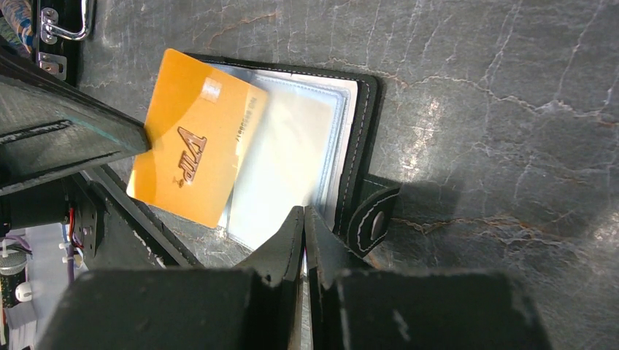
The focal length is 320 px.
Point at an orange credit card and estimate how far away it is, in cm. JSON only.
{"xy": [207, 106], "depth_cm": 15.9}
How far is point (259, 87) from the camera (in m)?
0.162
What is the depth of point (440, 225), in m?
0.119
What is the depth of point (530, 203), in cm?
10.1
